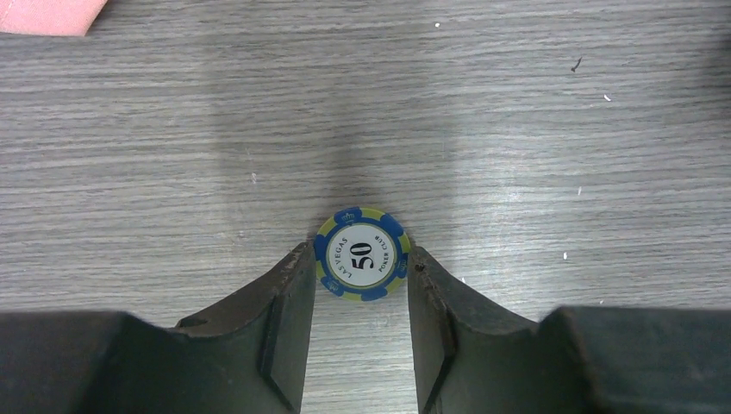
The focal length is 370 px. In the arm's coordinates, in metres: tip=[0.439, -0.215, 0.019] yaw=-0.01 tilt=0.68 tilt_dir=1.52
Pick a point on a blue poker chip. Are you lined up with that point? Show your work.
Blue poker chip: pixel (361, 241)
Going straight down, the gripper lands at: (359, 254)
Error right in the image ≈ 0.002 m
Error up in the image ≈ 0.005 m
Image right, in the arm's axes = (cos(yaw), sin(yaw)) = (cos(-0.01), sin(-0.01)) = (1.000, -0.010)
Image up, in the arm's axes = (-sin(yaw), cos(yaw)) = (0.010, 1.000)
Move = error right × image right + error up × image up = 0.002 × (1.000, -0.010) + 0.005 × (0.010, 1.000) = (0.002, 0.005) m
Target = tip + move = (0.439, -0.215) + (0.002, 0.005) = (0.441, -0.210) m
Length of the move = √(0.002² + 0.005²) = 0.005 m
Lined up (within 0.02 m)? 0.005 < 0.02, so yes
